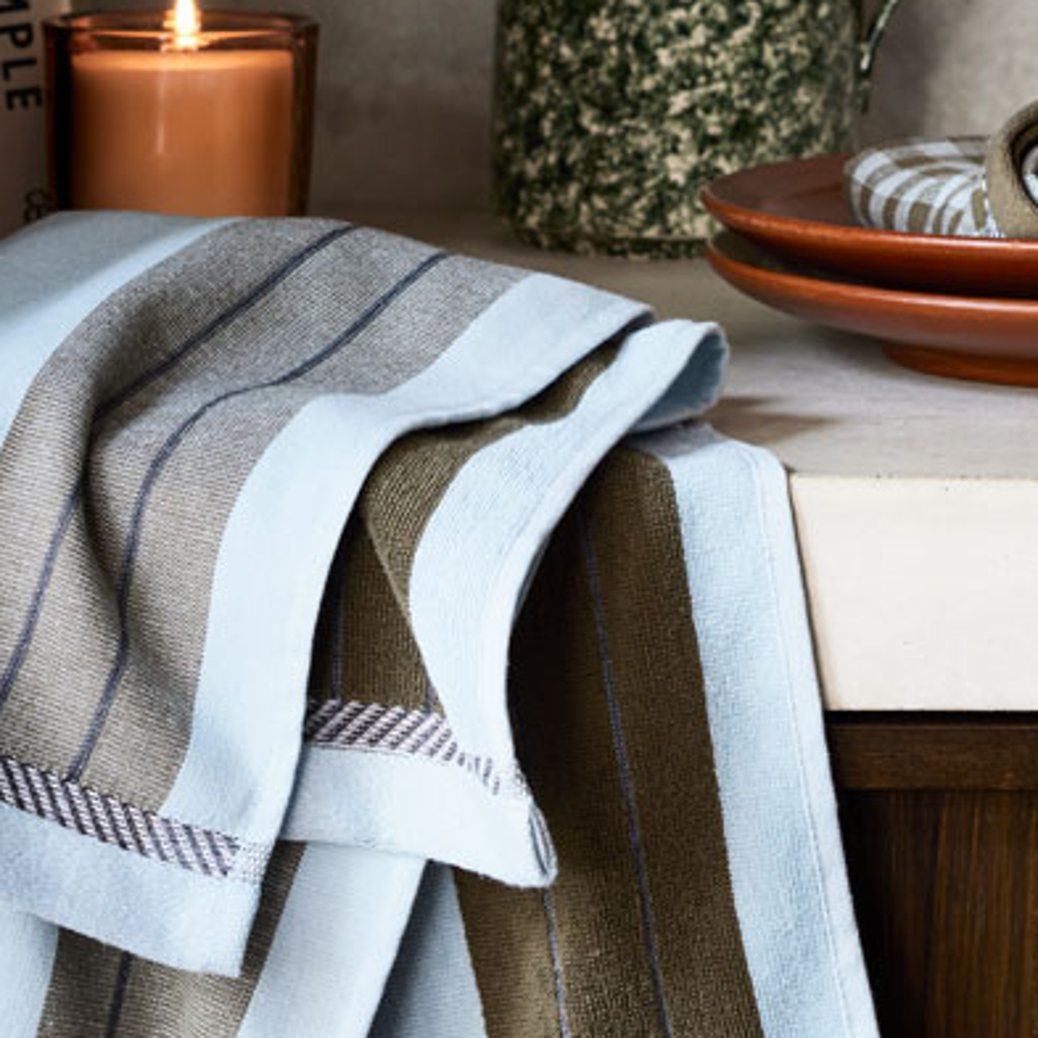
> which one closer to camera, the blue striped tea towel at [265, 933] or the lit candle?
From the camera's viewpoint, the closer of the blue striped tea towel at [265, 933] and the lit candle is the blue striped tea towel.
